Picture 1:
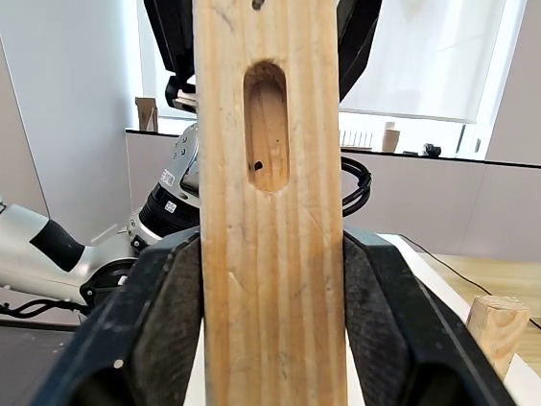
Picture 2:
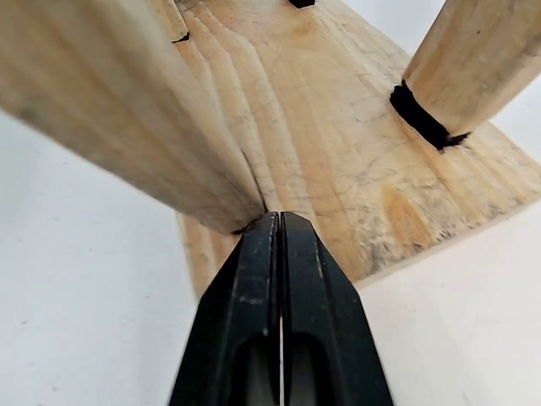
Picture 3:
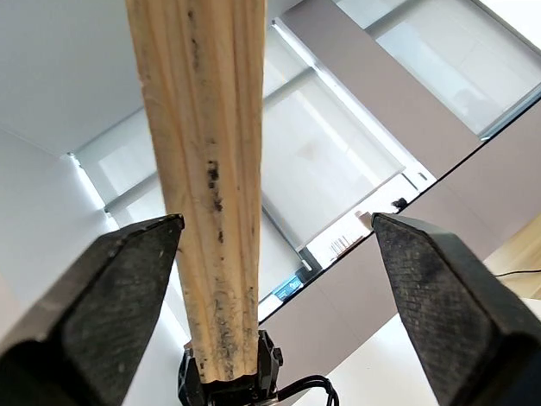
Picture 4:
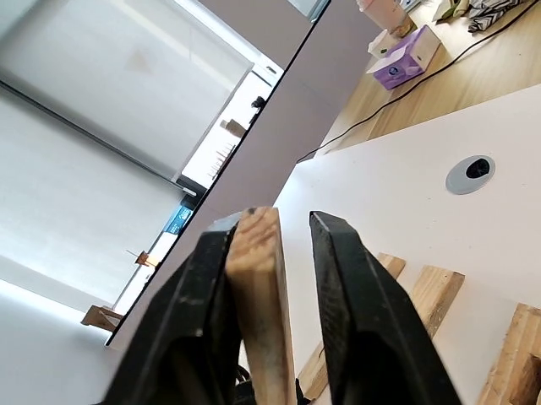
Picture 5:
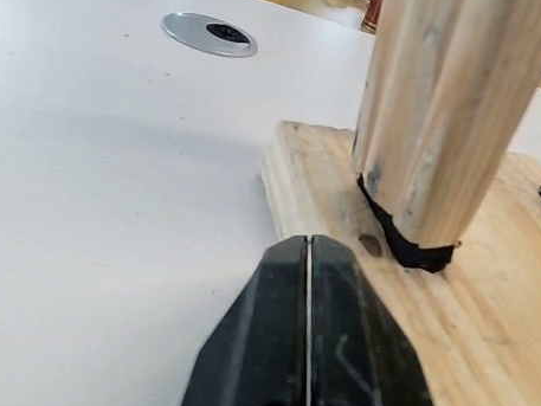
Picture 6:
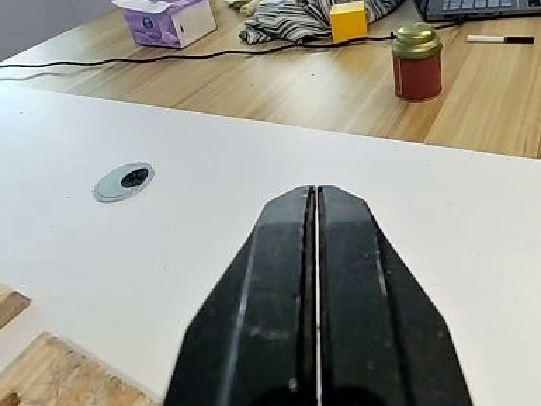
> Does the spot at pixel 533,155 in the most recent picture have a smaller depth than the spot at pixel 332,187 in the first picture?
no
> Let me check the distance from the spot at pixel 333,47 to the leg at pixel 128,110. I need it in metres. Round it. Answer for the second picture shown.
approximately 0.15 m
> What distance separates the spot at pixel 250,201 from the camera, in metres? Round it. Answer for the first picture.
approximately 0.08 m
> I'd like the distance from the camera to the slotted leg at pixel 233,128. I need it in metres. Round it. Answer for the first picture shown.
approximately 0.09 m
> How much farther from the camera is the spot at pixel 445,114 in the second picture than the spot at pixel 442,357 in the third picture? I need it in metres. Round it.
0.05 m
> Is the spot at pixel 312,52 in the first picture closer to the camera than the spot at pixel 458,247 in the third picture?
no
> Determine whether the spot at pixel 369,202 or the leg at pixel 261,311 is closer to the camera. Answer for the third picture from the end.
the leg at pixel 261,311
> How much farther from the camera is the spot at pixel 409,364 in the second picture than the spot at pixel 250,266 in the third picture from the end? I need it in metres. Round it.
0.03 m
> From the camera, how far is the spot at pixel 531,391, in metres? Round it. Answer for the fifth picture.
approximately 0.09 m
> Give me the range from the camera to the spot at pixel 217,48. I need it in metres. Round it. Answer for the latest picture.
approximately 0.72 m
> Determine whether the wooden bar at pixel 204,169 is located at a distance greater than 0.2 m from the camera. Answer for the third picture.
no
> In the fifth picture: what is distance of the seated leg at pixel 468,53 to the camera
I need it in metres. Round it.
approximately 0.08 m
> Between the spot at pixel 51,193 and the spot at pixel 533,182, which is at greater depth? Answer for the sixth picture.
the spot at pixel 51,193
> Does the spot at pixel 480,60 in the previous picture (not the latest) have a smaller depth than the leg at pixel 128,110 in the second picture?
no
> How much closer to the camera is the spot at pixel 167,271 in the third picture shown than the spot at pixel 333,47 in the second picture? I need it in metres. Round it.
0.07 m
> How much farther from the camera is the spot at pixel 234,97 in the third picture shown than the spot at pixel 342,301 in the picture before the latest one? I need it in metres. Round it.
0.03 m
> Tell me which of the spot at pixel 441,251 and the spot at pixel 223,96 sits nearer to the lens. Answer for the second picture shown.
the spot at pixel 441,251
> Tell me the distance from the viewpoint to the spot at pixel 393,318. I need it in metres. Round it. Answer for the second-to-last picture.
approximately 0.07 m
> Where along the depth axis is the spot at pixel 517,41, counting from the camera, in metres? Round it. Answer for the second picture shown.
approximately 0.08 m
